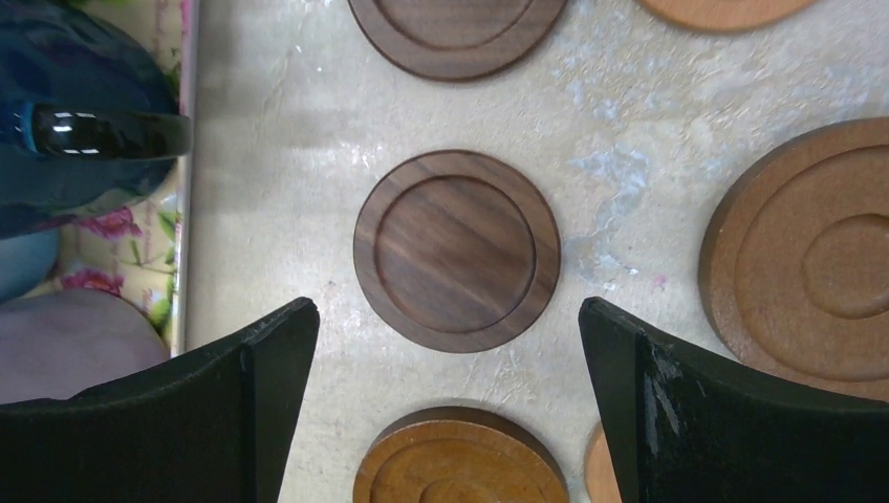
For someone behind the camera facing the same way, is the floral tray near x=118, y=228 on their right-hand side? No
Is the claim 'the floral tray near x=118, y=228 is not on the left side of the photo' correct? No
